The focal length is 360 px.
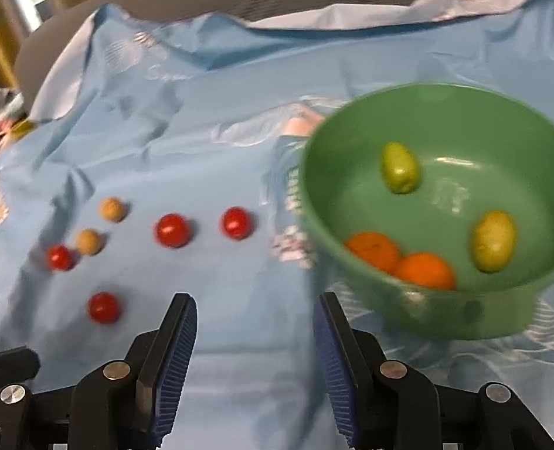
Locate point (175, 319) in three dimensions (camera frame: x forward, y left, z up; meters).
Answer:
(0.102, 0.030, -0.028)

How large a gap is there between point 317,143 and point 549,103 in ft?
1.163

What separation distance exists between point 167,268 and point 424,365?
0.219 m

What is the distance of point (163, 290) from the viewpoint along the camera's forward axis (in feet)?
0.939

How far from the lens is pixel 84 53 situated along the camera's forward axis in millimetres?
577

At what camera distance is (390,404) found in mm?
73

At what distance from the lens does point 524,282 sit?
0.205 metres

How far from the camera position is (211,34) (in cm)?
54.6

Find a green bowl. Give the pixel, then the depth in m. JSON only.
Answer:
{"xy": [465, 312], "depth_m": 0.143}

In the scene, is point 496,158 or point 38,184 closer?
point 496,158

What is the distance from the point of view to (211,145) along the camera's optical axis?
382 millimetres

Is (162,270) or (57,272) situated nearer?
(162,270)

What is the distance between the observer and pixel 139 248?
328 millimetres

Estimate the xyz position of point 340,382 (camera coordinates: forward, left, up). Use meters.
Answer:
(0.083, -0.016, -0.039)

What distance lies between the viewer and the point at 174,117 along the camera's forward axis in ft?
1.559

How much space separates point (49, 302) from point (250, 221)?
21.6 centimetres

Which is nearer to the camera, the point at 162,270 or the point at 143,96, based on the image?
the point at 162,270

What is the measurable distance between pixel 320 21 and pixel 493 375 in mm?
565
